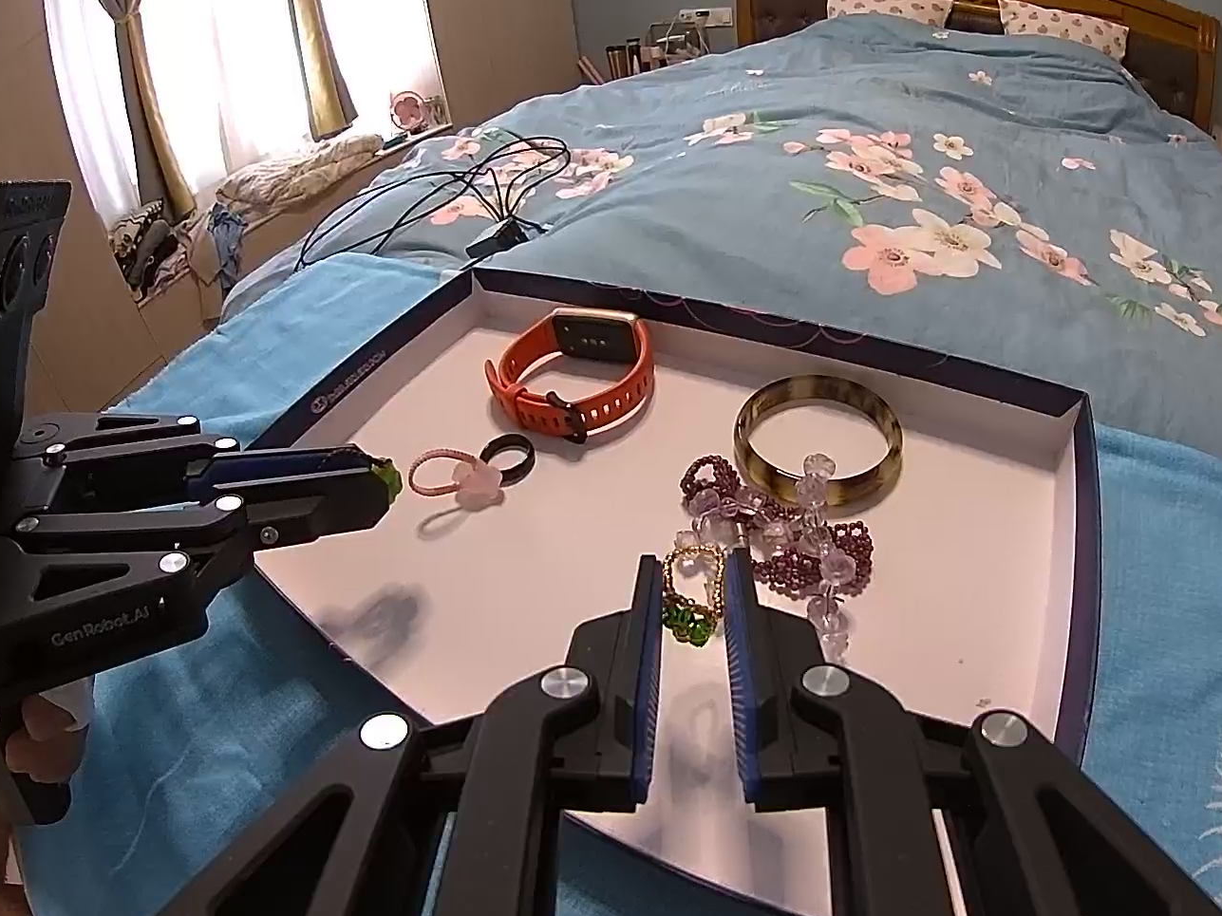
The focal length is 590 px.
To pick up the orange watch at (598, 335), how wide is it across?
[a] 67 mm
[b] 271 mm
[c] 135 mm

a

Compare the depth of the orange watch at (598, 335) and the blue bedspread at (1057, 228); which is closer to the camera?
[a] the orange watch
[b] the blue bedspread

a

